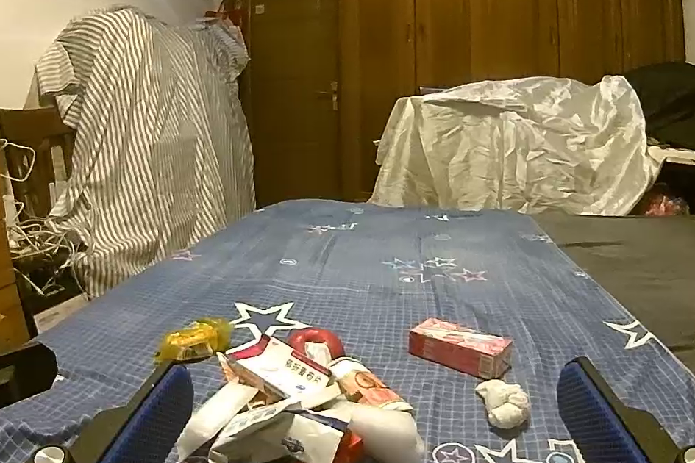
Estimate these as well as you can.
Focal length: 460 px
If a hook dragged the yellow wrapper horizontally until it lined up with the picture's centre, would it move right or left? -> right
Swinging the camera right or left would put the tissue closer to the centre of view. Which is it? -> right
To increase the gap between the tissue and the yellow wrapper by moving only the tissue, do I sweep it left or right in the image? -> right
